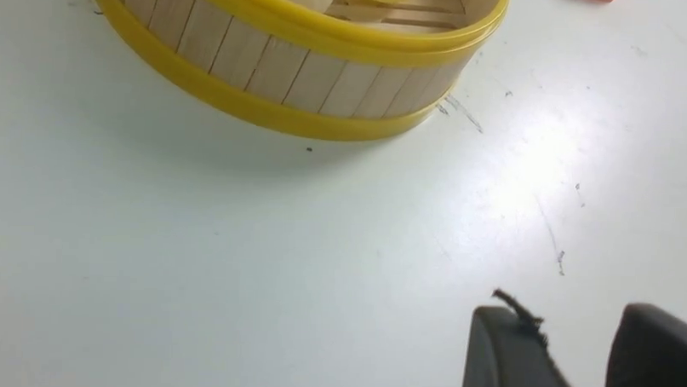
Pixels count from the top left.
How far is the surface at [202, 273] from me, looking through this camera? I'd say 30.3 cm.
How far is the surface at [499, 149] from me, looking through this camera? I'd say 44.3 cm.
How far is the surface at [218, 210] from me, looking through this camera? I'd say 32.6 cm.
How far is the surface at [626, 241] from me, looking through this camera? I'd say 43.7 cm.
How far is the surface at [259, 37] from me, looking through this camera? I'd say 33.3 cm.
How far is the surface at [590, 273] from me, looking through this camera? I'd say 40.8 cm.
